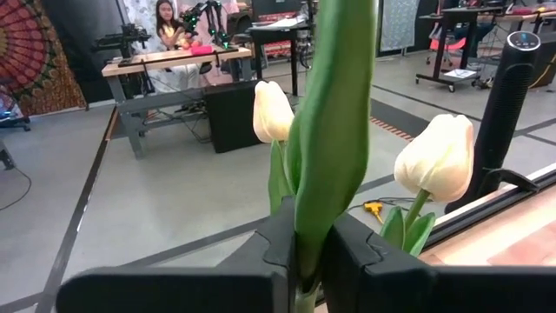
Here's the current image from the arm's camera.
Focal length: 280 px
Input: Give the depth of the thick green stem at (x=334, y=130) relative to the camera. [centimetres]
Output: about 6.2 cm
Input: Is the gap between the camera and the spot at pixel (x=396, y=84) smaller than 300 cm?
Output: no
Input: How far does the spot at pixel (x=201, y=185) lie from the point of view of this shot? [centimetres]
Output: about 215.1 cm
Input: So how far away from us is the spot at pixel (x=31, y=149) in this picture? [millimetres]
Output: about 3019 mm
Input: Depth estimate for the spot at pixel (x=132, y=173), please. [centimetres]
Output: about 239.4 cm
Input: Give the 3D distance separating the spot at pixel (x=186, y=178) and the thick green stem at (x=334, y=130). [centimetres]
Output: about 233.0 cm
